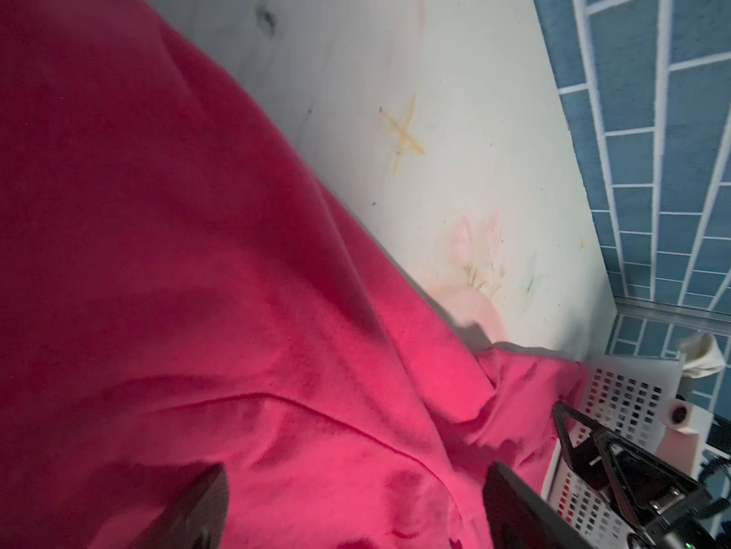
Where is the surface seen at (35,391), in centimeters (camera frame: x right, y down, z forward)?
(-6.7, 2.2, 5.8)

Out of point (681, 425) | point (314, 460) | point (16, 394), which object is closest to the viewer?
point (16, 394)

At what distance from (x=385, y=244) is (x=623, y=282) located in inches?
27.63

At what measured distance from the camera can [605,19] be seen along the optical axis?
0.211 metres

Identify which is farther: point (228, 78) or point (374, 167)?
point (374, 167)

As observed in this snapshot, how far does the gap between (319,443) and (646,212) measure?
474mm

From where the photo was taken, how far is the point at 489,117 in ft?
0.592

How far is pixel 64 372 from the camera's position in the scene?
0.061m

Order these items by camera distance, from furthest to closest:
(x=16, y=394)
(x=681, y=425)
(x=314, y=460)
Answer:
(x=681, y=425) → (x=314, y=460) → (x=16, y=394)

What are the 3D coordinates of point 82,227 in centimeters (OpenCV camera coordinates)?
(-5.8, -0.9, 6.1)

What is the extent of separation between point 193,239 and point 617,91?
32.2 centimetres

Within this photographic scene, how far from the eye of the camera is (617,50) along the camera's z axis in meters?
0.226

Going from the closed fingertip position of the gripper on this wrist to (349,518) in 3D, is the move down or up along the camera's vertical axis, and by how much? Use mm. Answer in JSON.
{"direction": "down", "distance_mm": 43}

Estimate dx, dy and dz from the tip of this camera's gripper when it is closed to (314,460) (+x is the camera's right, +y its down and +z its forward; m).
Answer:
(-0.015, 0.007, 0.020)

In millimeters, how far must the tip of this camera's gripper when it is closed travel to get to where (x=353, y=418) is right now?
28

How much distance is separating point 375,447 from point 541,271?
0.780 feet

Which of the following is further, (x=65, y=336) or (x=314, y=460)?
(x=314, y=460)

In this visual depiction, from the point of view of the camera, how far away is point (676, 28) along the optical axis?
0.667ft

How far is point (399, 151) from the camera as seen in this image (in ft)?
0.438

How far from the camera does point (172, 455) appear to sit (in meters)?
0.076

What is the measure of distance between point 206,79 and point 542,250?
0.943 feet

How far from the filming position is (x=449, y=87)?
0.151 meters

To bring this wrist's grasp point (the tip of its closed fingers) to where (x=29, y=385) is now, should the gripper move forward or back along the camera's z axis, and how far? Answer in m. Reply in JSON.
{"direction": "back", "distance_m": 0.032}

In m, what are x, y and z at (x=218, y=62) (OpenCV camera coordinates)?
(-0.038, -0.050, 0.081)

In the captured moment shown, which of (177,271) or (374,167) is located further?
(374,167)

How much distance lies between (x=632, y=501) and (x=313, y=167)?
39.3 centimetres

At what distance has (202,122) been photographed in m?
0.074
